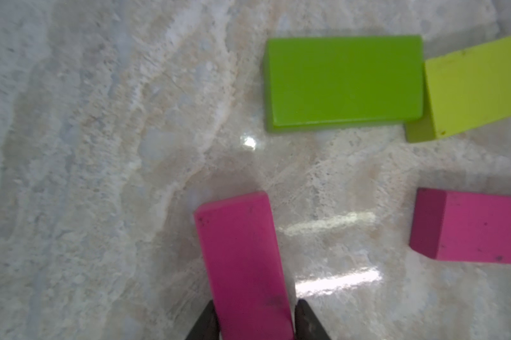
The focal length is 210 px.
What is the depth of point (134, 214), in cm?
9.0
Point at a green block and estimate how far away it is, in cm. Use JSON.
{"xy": [336, 81], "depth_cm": 7.9}
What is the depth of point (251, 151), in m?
0.093
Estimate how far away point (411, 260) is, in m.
0.106
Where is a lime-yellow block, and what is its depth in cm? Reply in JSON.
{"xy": [494, 80], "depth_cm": 8.6}
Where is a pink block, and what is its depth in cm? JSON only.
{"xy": [234, 222], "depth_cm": 7.9}
